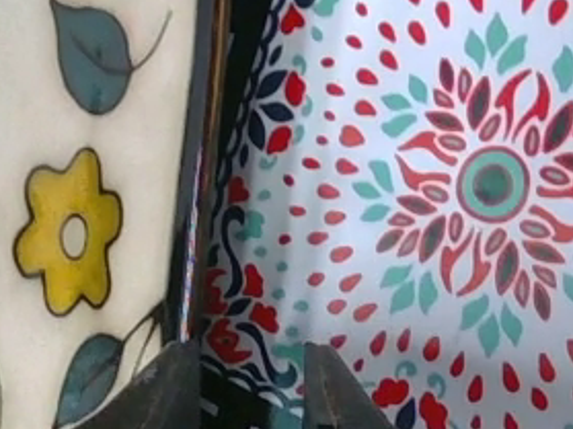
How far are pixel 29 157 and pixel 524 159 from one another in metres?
0.103

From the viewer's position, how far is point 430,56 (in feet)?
0.500

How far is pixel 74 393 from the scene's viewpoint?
0.176 m

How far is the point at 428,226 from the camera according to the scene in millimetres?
151

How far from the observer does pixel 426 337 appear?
0.150m

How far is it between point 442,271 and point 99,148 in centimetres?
7.3

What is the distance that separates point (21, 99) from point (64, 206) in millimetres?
27

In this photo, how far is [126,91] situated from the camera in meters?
0.173

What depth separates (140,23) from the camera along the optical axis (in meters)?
0.172

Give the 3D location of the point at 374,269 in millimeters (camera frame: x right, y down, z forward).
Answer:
(16, 10, 156)

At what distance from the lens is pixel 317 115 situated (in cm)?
16.3

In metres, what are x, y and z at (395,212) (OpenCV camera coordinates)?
(0.019, 0.000, 0.154)

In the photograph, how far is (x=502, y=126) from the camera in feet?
0.475

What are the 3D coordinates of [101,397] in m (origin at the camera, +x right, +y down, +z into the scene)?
(-0.036, 0.036, 0.171)

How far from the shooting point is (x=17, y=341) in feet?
0.611

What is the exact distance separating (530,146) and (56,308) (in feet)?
0.325
